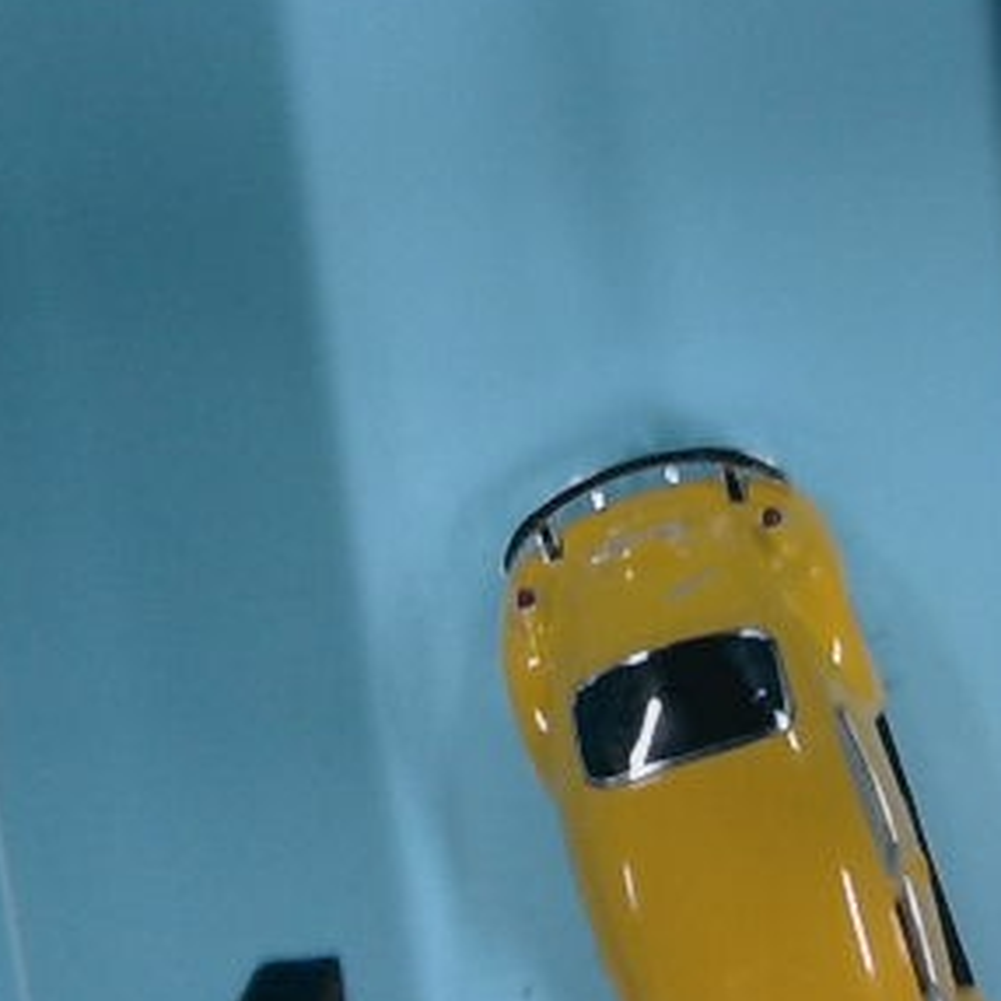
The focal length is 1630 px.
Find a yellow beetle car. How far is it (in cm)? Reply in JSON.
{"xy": [684, 652], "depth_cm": 20.1}
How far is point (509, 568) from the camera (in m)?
0.225
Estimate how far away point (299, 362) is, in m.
0.230
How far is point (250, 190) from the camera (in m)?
0.227
